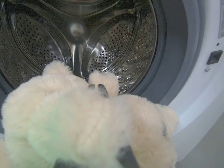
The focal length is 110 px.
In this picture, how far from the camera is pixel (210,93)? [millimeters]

Roughly 242 millimeters.

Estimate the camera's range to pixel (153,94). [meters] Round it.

The depth is 0.26 meters.

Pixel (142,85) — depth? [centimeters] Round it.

Close to 29 centimeters.

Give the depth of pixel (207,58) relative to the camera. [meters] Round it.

Its depth is about 0.19 meters.

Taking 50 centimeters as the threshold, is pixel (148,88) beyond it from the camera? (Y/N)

N

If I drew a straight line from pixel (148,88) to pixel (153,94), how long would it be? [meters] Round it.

Best guess: 0.02 meters.

